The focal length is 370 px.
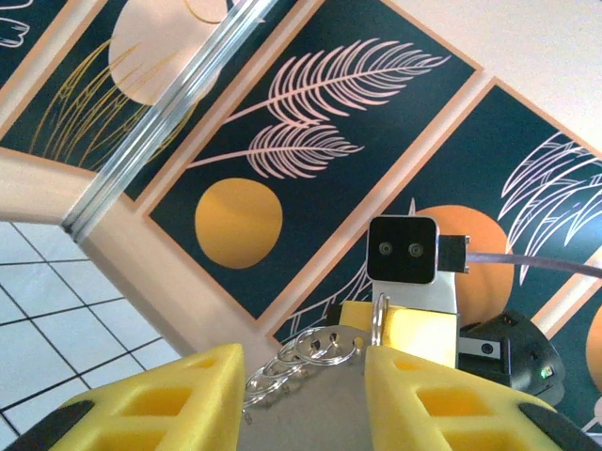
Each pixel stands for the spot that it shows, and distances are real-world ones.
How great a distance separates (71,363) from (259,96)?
54.5 centimetres

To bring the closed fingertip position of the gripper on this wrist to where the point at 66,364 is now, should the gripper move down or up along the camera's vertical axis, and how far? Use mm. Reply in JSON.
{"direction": "down", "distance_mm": 135}

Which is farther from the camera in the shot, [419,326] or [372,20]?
[372,20]

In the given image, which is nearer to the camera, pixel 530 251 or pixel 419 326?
pixel 419 326

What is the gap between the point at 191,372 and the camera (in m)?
0.075

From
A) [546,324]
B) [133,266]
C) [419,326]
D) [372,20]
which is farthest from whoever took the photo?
[133,266]

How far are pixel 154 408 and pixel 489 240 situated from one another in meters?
0.676

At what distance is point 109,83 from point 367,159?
46.0 centimetres

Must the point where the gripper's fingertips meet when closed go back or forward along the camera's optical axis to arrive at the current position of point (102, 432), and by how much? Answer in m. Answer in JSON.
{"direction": "back", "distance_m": 0.036}

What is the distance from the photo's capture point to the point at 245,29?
734mm

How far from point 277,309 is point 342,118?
1.247ft

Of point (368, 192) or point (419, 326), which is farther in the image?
point (368, 192)

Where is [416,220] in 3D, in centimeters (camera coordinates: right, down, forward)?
(7.2, -0.4, 22.8)

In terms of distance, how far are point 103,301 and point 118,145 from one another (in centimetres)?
30.8

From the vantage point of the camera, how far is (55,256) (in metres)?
0.613

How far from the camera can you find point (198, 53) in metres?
0.721

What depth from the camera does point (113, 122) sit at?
26.63 inches

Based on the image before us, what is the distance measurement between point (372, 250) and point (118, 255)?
67.9cm

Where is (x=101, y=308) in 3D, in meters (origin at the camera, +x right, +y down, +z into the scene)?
(-0.318, 0.130, 0.592)

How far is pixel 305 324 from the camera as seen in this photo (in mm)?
695

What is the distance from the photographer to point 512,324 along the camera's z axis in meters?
0.261

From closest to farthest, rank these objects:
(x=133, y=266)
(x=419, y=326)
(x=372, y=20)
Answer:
(x=419, y=326) < (x=372, y=20) < (x=133, y=266)

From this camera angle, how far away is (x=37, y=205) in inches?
26.28

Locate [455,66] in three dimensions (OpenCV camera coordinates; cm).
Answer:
(28.1, -29.0, 66.3)

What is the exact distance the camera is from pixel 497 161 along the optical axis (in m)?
0.646

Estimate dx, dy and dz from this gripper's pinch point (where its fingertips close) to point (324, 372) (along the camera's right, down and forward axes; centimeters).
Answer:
(0.9, 2.5, 5.7)

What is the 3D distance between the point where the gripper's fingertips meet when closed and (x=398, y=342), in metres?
0.058
